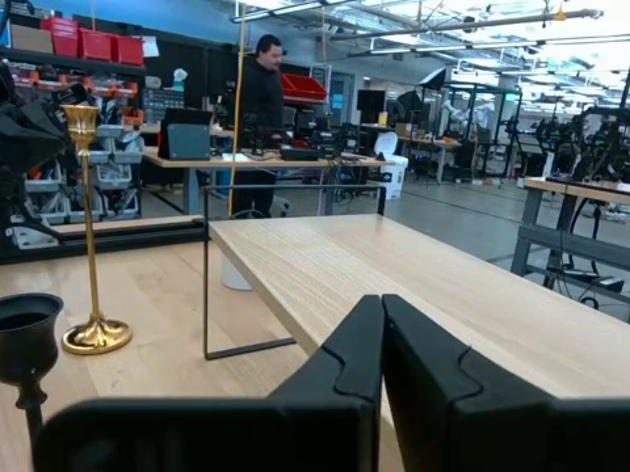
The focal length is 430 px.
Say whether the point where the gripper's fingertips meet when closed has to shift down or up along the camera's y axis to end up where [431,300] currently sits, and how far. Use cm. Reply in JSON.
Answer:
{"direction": "down", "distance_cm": 2.3}

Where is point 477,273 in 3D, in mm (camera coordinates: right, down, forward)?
(128, 30, 328)

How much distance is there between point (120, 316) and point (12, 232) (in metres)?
0.28

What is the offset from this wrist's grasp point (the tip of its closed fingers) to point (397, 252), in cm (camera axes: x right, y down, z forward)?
(5.5, -0.5, 25.6)

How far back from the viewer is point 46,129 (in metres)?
0.47

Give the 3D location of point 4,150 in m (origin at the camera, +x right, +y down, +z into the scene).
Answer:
(-0.334, -0.092, 0.472)

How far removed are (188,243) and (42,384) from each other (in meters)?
0.42

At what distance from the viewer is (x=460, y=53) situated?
4.86 metres

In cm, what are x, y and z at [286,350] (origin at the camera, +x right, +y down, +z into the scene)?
(-3.1, 12.7, 47.2)

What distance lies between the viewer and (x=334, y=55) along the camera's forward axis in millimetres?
5002

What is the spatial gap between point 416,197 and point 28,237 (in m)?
4.89

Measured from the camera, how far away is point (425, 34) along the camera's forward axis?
188.07 inches

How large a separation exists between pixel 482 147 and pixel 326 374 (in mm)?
5873

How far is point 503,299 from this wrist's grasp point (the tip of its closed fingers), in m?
0.21

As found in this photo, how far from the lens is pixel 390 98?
5320 mm

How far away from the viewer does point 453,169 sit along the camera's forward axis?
5530mm

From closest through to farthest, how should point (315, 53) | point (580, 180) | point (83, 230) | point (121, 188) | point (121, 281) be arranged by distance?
point (121, 281), point (83, 230), point (121, 188), point (580, 180), point (315, 53)

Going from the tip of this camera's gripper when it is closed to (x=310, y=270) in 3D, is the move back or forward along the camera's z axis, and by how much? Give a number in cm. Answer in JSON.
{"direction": "forward", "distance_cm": 20.0}

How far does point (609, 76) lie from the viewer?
13.865 feet

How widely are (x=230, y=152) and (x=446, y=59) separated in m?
3.54

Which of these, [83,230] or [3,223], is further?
[83,230]

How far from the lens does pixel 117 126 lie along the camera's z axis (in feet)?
6.94

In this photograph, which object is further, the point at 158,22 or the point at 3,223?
the point at 158,22

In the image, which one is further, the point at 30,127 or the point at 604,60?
the point at 604,60

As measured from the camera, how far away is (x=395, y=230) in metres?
0.44

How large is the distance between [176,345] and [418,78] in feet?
17.63

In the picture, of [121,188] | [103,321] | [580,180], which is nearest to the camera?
[103,321]
